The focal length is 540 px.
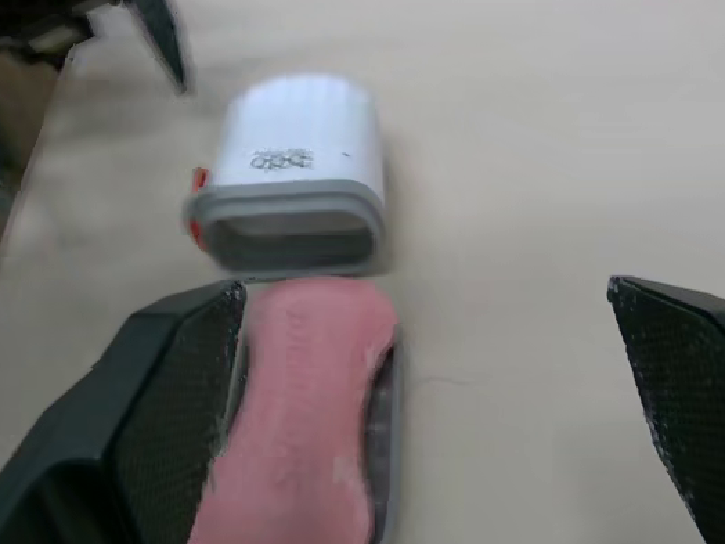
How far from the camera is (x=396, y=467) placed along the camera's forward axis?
0.503 feet

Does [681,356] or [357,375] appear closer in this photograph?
[681,356]

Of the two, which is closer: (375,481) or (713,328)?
(713,328)

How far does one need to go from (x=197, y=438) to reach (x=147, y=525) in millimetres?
15

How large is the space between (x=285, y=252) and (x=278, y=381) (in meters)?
0.054

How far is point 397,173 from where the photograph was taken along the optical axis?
23.1 centimetres

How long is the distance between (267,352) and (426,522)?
7.1 centimetres

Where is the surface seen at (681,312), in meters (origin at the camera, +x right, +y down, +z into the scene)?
(0.047, 0.006, 0.078)

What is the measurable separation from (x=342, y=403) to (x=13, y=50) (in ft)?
0.739

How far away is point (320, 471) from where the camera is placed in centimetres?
15.5

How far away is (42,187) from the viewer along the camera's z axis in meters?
0.265

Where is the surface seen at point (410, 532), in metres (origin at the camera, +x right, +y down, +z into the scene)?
(0.013, 0.068, 0.142)

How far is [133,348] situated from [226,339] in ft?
0.078

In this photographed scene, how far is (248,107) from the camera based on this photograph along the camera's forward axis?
0.226m

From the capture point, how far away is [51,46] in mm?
253

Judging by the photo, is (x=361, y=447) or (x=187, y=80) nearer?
(x=361, y=447)

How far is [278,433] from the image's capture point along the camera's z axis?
6.29 inches

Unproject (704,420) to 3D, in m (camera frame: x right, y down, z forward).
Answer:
(0.047, 0.020, 0.073)

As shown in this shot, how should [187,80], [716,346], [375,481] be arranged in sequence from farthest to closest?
[187,80] → [375,481] → [716,346]

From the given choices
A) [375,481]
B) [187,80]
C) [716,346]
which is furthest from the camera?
[187,80]

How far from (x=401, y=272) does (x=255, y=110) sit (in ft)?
0.305

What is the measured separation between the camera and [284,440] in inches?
6.22

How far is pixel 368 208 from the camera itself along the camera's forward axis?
0.189 metres
